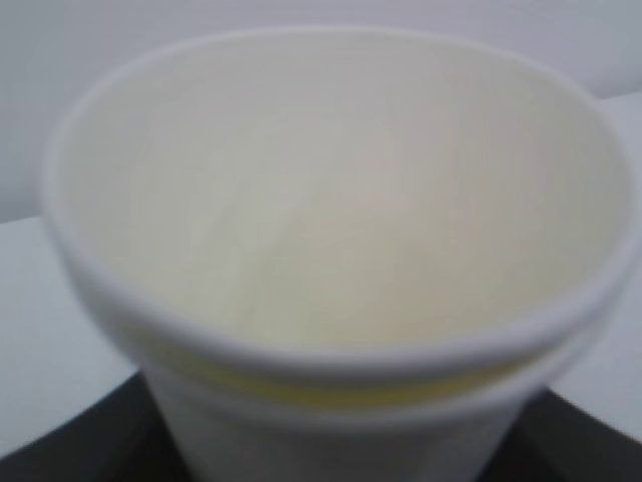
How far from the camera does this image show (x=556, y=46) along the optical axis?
1.287 ft

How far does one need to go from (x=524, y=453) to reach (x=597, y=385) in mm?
119

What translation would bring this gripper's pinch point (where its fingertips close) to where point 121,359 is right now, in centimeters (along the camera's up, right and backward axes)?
(-1.7, -7.4, -5.7)

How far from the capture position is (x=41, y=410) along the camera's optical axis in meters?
0.161

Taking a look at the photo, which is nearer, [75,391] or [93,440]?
[93,440]

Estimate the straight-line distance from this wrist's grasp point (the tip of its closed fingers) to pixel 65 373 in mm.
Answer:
107

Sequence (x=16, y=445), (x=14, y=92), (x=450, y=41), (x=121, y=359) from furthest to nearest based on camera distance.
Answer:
(x=450, y=41) > (x=14, y=92) > (x=121, y=359) > (x=16, y=445)

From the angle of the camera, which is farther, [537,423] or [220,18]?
[220,18]

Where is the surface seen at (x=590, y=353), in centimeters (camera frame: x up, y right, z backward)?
(-4.6, 9.6, -17.7)

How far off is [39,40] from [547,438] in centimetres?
28.2

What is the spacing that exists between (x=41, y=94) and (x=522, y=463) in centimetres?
28.8

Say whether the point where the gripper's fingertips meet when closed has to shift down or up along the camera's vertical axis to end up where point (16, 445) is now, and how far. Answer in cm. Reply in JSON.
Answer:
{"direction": "down", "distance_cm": 3.5}

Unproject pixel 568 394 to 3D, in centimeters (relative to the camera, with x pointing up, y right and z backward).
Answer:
(-5.6, 8.2, -16.5)

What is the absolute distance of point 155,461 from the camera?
0.238 feet

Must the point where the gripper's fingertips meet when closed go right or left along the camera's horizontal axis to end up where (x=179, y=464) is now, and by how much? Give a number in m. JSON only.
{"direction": "left", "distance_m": 0.025}

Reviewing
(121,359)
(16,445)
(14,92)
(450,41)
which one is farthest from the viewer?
(450,41)

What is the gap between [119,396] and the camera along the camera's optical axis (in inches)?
3.34

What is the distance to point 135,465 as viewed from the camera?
0.215ft

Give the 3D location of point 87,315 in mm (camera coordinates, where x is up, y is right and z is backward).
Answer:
(-36, -92, -196)

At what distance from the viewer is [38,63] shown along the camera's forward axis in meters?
0.259

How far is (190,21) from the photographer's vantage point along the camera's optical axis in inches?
10.87

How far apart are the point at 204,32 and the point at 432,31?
15.6 centimetres

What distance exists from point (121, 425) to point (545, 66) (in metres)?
0.408

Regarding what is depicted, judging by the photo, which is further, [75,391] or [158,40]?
[158,40]

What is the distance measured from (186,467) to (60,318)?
0.130 m

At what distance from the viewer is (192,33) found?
28.0cm

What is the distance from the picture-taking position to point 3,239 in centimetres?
24.2
